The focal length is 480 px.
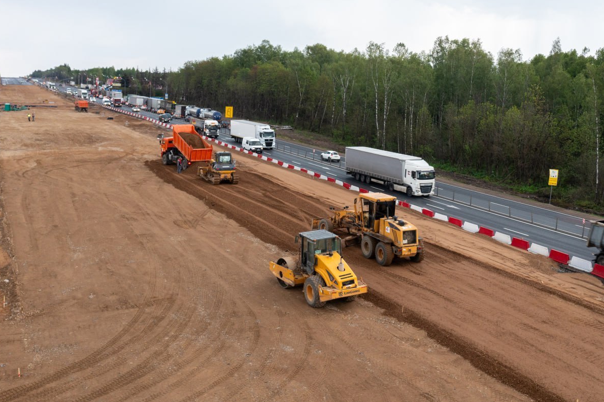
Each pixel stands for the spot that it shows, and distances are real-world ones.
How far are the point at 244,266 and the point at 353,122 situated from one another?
2249 inches

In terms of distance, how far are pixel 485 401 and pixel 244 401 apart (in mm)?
5863

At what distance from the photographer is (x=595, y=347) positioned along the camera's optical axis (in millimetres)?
14310

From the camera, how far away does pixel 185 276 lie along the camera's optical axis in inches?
750

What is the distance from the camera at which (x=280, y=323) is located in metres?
15.4

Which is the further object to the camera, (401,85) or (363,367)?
(401,85)

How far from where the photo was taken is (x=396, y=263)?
68.7 ft

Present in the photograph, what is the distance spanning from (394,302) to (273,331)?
4.77m

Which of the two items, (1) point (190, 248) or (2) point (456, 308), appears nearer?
(2) point (456, 308)

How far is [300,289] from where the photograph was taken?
1804cm

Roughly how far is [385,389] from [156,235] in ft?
51.3

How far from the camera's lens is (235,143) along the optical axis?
64.5 meters

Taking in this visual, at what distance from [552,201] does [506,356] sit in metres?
31.1

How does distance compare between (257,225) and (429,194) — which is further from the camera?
(429,194)

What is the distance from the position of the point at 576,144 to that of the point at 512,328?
35.5m

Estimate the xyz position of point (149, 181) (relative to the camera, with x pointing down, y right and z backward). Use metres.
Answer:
(-1.44, -11.58, -36.51)

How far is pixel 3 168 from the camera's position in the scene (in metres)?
39.3

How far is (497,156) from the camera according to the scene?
49.5 meters

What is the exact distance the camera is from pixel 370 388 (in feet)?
39.3

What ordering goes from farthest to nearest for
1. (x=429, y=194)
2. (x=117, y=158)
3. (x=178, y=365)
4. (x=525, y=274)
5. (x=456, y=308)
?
(x=117, y=158), (x=429, y=194), (x=525, y=274), (x=456, y=308), (x=178, y=365)

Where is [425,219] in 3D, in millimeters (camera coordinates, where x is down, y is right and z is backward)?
(1182, 7850, -30374)

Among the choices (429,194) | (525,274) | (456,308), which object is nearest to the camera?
(456,308)

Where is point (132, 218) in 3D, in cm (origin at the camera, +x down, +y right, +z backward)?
(98, -947, -2684)
